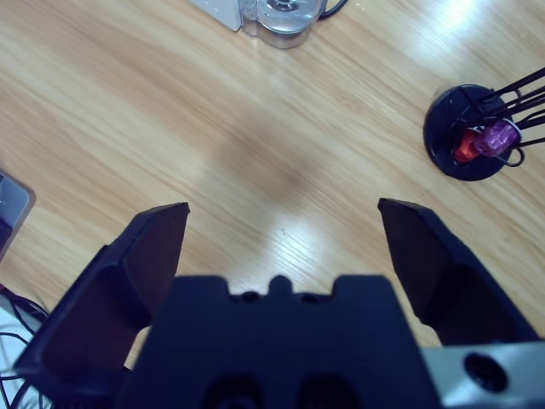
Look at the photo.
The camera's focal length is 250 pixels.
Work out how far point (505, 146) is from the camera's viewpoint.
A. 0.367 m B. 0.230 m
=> B. 0.230 m
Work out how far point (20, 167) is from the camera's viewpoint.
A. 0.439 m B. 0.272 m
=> B. 0.272 m
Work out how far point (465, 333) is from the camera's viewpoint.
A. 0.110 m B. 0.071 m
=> B. 0.071 m
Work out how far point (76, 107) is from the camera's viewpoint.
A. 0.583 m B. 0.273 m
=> B. 0.273 m
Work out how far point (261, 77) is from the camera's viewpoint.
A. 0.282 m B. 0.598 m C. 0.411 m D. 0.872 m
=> A. 0.282 m
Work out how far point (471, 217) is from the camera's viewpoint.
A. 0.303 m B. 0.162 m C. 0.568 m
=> A. 0.303 m
